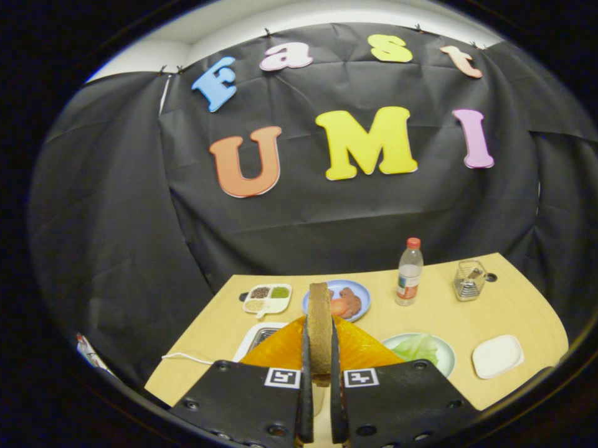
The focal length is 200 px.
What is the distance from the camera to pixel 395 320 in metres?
0.428

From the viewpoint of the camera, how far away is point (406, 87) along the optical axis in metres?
0.531

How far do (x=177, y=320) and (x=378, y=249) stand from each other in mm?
1002

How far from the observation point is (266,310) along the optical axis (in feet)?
1.820

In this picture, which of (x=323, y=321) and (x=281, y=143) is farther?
(x=281, y=143)

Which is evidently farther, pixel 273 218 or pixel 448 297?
pixel 273 218

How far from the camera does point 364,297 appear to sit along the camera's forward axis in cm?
54.0

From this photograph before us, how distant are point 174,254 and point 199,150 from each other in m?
0.547

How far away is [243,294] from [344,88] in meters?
0.975

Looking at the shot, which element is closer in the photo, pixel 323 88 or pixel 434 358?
pixel 434 358

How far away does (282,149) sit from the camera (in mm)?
736

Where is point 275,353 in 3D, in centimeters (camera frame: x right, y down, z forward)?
(-1.5, 7.6, 8.2)

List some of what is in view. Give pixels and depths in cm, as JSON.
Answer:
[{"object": "bread slice", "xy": [319, 323], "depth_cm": 11.5}, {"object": "greens", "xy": [418, 348], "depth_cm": 28.9}]

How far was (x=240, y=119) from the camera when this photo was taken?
2.353 ft

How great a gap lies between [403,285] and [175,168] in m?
1.038

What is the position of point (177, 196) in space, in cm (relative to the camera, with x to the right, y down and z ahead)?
(-57.9, -14.9, 80.8)

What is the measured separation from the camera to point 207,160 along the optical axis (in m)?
0.790

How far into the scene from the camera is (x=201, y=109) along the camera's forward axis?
71.4 cm
